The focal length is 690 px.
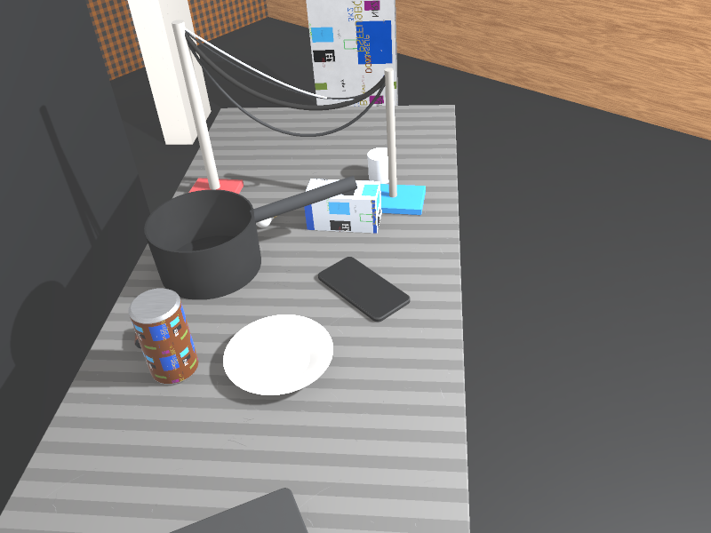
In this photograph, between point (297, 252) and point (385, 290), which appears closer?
point (385, 290)

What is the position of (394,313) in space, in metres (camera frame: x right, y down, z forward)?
(0.057, 0.069, 1.012)

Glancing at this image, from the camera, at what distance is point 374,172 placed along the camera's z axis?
1.280 meters

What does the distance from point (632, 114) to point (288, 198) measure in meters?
2.478

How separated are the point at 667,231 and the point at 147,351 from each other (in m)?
2.079

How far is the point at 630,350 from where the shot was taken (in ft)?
6.590

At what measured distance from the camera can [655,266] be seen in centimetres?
229.4

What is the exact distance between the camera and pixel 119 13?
368.1cm

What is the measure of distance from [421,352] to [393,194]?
0.369 metres

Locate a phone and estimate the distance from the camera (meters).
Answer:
[363,289], 1.048 meters

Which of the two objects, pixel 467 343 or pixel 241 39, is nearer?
pixel 467 343

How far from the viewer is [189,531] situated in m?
0.748

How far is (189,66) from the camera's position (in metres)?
1.135

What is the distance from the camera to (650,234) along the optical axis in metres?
2.429

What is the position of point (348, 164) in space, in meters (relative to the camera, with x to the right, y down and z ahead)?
(-0.013, -0.201, 1.354)

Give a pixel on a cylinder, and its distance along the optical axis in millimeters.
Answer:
[378,165], 1267 millimeters

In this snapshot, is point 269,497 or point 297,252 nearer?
point 269,497

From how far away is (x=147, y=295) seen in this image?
0.892m

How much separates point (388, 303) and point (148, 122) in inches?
105.69
